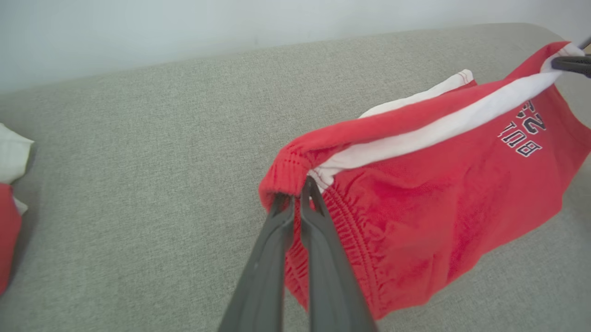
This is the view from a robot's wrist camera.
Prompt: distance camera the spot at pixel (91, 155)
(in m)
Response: It's roughly 0.183 m from the lens.

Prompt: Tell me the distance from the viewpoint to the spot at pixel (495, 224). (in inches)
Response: Estimated at 6.9 in.

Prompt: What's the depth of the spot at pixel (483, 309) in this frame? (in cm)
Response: 15.5 cm.

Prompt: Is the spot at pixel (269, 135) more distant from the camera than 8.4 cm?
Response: Yes

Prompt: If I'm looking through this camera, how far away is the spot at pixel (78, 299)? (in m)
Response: About 0.135 m.

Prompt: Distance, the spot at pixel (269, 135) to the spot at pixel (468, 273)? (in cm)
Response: 19.0 cm or so.

